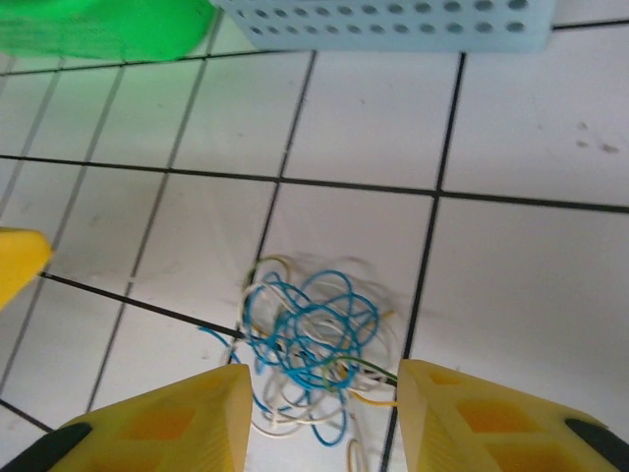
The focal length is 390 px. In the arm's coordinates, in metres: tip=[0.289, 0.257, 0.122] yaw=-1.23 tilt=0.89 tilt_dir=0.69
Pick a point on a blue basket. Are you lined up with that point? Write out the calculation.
Blue basket: at (368, 25)
Going straight down, the gripper lands at: (410, 382)
Error right in the picture: about 0.002 m
Error up in the picture: about 0.194 m
Picture right, in the arm's axes = (cos(yaw), sin(yaw)) = (cos(-1.23), sin(-1.23)) = (0.334, -0.942)
Picture up, in the arm's axes = (-sin(yaw), cos(yaw)) = (0.942, 0.334)
Move = error right * picture right + error up * picture up = 0.002 * (0.334, -0.942) + 0.194 * (0.942, 0.334) = (0.183, 0.063) m
Goal = tip + move = (0.289, 0.257) + (0.183, 0.063) = (0.472, 0.320) m
Distance to move = sqrt(0.183^2 + 0.063^2) = 0.194 m
Lined up (within 0.02 m)? 0.194 >= 0.02, so no
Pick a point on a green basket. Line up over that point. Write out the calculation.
Green basket: at (125, 29)
Going straight down, the gripper lands at: (410, 382)
Error right in the picture: about -0.166 m
Error up in the picture: about 0.238 m
Picture right, in the arm's axes = (cos(yaw), sin(yaw)) = (cos(-1.23), sin(-1.23)) = (0.334, -0.942)
Picture up, in the arm's axes = (-sin(yaw), cos(yaw)) = (0.942, 0.334)
Move = error right * picture right + error up * picture up = -0.166 * (0.334, -0.942) + 0.238 * (0.942, 0.334) = (0.169, 0.236) m
Goal = tip + move = (0.289, 0.257) + (0.169, 0.236) = (0.458, 0.493) m
Distance to move = sqrt(0.169^2 + 0.236^2) = 0.290 m
Lined up to begin with (within 0.02 m)? 0.290 >= 0.02, so no
